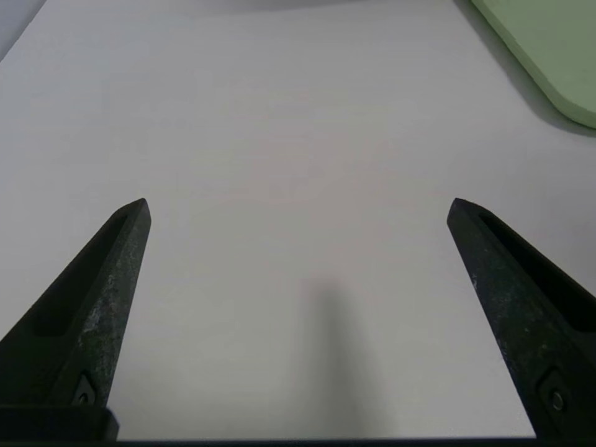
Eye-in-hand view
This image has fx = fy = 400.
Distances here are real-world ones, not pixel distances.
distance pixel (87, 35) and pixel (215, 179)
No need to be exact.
Around 24 cm.
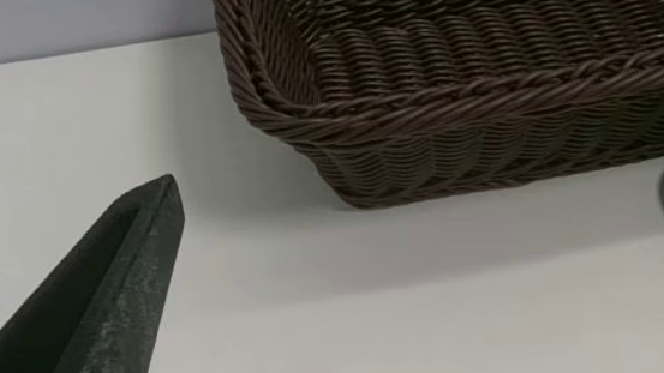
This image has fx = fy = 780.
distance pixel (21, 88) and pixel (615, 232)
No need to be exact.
Around 36 cm.
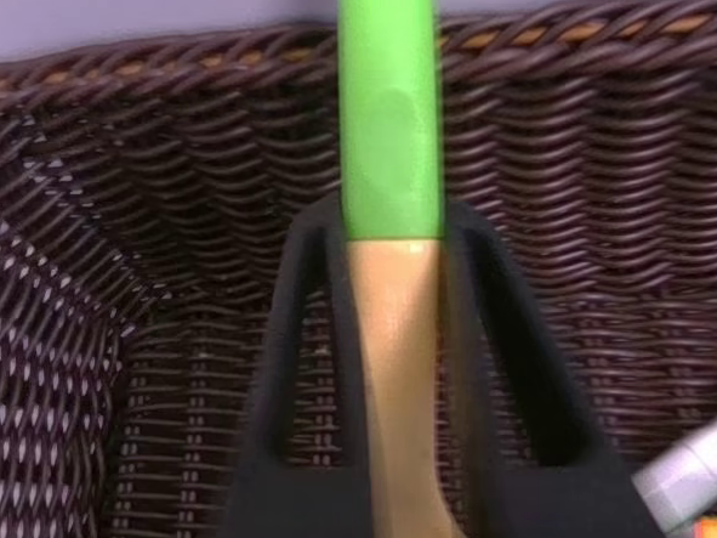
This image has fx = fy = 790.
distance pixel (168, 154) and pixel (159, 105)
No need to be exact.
Around 2 cm.
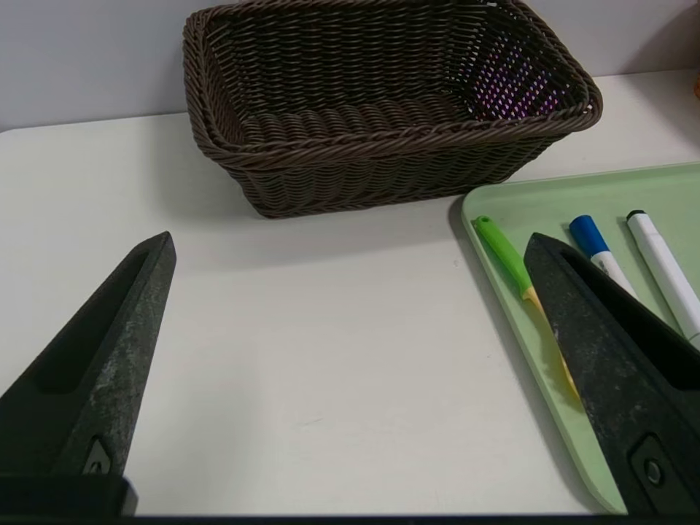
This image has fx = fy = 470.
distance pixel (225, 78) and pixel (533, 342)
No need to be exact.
Around 34 cm.
